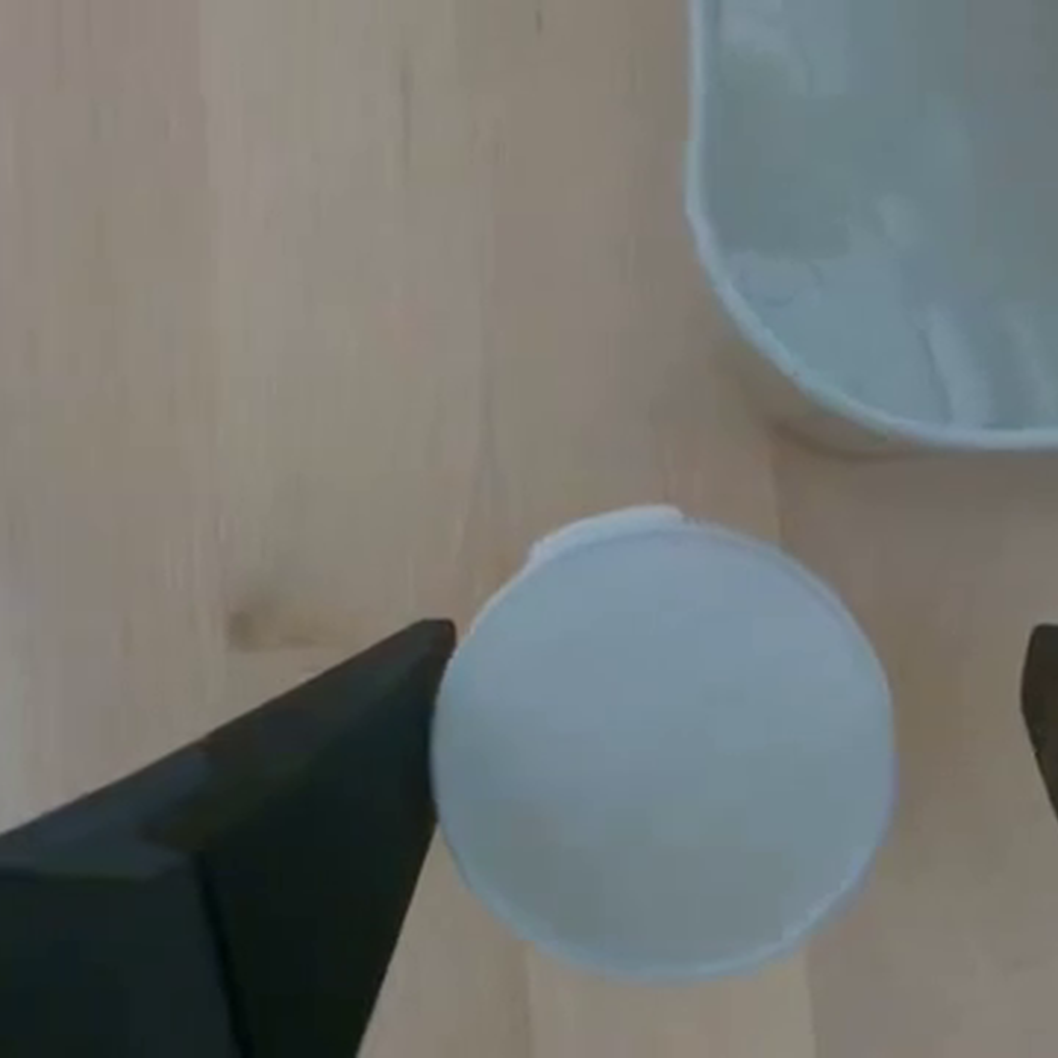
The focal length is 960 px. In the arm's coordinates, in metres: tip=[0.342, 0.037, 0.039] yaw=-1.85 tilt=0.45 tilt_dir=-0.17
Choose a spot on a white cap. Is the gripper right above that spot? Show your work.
White cap: pixel (662, 745)
Where the gripper would land: (742, 685)
Gap right in the picture ≈ -0.008 m
Gap up in the picture ≈ -0.003 m
Picture right, in the arm's axes = (cos(yaw), sin(yaw)) = (cos(-1.85), sin(-1.85)) = (-0.276, -0.961)
Picture up, in the arm's axes = (-sin(yaw), cos(yaw)) = (0.961, -0.276)
Move = gap right * picture right + gap up * picture up = -0.008 * (-0.276, -0.961) + (-0.003) * (0.961, -0.276) = (-0.001, 0.009) m
Goal = tip + move = (0.342, 0.037) + (-0.001, 0.009) = (0.341, 0.046) m
Distance to move = sqrt((-0.001)^2 + 0.009^2) = 0.009 m
Lined up (within 0.02 m)? 0.009 < 0.02, so yes
